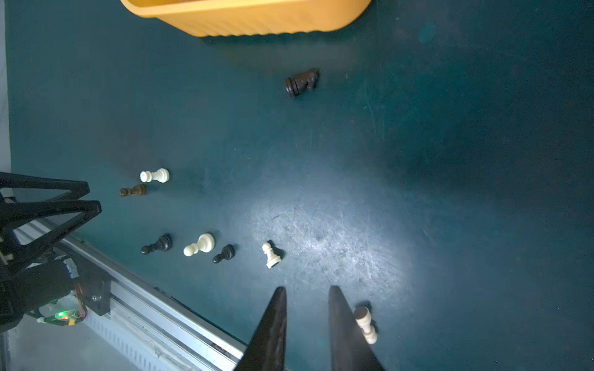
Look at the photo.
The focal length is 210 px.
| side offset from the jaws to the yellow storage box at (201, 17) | left 8.7 centimetres |
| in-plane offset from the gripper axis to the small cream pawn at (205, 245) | left 11.8 centimetres, down 9.0 centimetres |
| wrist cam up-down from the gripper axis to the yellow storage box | up 12.7 centimetres |
